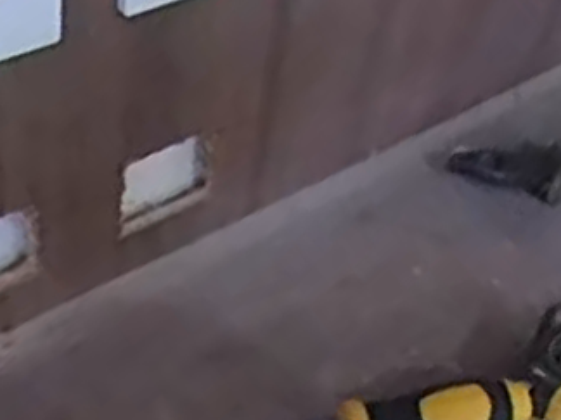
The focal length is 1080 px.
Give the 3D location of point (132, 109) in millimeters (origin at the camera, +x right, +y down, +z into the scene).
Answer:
(-82, -56, 594)

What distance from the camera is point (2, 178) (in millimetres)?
555

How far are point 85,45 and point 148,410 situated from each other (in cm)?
21.0

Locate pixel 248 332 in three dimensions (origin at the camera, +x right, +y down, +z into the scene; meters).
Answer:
(-0.020, 0.075, 0.660)

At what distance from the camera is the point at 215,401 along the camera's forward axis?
2.031 feet

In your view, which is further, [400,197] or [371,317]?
[400,197]

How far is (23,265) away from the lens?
0.622m

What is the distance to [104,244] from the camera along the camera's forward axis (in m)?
0.650

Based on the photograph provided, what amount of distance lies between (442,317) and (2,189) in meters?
0.302

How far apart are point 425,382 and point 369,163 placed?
192 millimetres

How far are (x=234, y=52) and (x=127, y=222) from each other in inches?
5.02

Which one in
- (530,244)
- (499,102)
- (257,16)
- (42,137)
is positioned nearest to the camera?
(42,137)

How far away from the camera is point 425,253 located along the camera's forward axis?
2.455 ft

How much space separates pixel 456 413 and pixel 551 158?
25.5cm

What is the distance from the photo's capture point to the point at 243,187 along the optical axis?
2.320 feet

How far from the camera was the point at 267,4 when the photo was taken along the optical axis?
61.6 centimetres

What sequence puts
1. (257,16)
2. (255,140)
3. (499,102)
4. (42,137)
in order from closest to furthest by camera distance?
(42,137)
(257,16)
(255,140)
(499,102)

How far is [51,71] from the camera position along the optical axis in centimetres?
53.3

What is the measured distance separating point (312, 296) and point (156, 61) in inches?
7.98

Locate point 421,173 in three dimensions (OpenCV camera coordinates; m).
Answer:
(0.103, -0.027, 0.799)

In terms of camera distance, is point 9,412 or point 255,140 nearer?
point 9,412

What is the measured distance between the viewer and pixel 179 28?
57.8 cm
